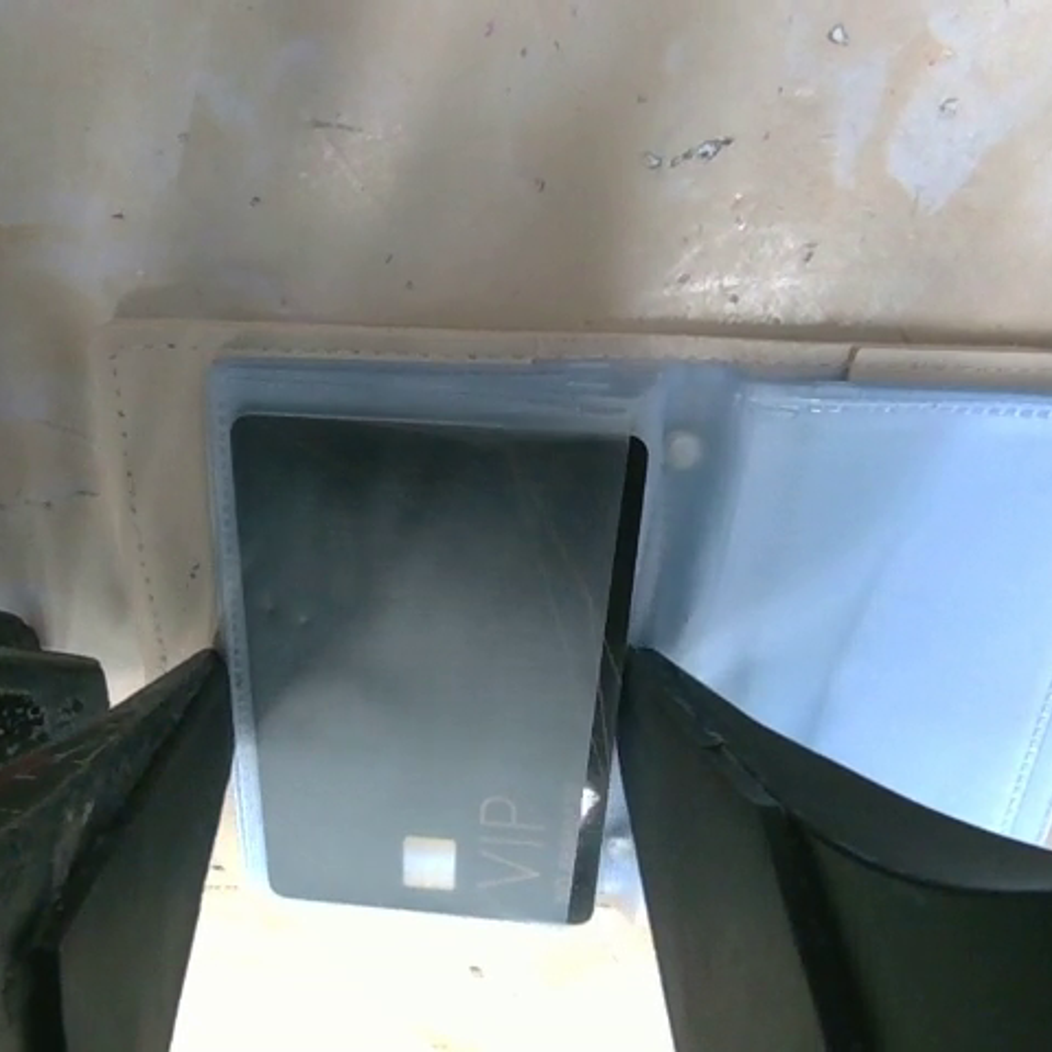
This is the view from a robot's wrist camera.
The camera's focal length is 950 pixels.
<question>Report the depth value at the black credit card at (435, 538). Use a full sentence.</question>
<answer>From where the picture was taken, the black credit card at (435, 538) is about 0.130 metres away.</answer>
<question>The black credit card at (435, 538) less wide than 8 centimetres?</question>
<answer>Yes.</answer>
